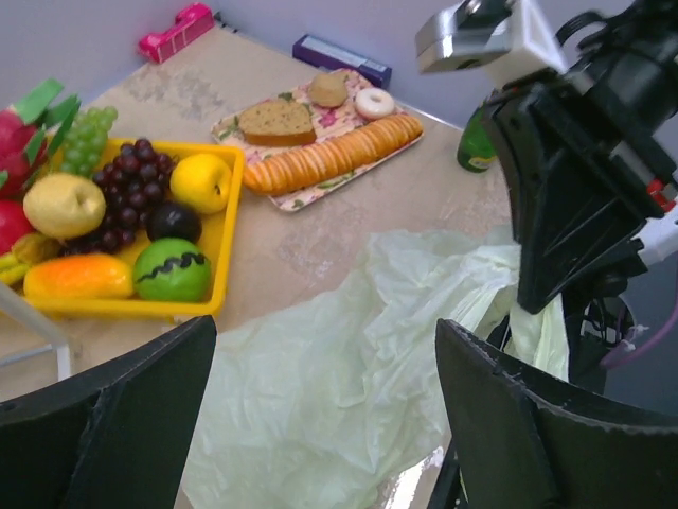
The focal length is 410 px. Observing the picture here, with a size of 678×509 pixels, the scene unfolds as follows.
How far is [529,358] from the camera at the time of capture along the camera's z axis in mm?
256

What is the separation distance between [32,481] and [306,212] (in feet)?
1.774

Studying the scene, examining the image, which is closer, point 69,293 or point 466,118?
point 69,293

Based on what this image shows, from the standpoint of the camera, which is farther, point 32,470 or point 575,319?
point 575,319

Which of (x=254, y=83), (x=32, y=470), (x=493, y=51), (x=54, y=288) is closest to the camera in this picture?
(x=32, y=470)

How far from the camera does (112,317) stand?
479mm

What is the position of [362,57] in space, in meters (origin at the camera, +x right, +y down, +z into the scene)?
(0.032, -0.373, 0.768)

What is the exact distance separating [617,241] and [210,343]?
22.1 cm

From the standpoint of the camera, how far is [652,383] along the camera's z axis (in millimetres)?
507

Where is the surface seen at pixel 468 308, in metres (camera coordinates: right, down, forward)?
(0.072, 0.029, 0.242)

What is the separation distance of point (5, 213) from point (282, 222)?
0.315 metres

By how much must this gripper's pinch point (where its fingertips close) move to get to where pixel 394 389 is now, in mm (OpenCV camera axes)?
(37, 54, 97)

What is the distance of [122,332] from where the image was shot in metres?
0.473

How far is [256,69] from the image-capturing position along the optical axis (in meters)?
0.752

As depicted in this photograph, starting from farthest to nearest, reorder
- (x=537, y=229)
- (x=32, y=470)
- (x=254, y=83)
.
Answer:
1. (x=254, y=83)
2. (x=537, y=229)
3. (x=32, y=470)

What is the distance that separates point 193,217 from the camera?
0.505 metres

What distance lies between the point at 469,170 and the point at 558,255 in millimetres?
466

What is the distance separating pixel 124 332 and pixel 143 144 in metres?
0.234

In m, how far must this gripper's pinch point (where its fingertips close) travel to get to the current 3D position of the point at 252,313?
0.374

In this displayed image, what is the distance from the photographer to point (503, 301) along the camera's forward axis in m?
0.250

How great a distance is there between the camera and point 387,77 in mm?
766

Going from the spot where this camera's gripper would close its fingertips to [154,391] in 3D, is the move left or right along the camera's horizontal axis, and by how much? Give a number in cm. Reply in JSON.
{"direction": "left", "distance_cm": 3.9}

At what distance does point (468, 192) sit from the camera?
0.651 m

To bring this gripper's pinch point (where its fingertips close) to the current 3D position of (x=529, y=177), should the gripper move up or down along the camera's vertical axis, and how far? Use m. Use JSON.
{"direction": "up", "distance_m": 0.069}

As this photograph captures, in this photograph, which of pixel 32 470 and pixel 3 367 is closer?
pixel 32 470

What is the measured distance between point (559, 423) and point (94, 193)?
0.517 metres

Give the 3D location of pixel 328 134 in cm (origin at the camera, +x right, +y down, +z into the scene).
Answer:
(-2.7, -20.2, 67.5)
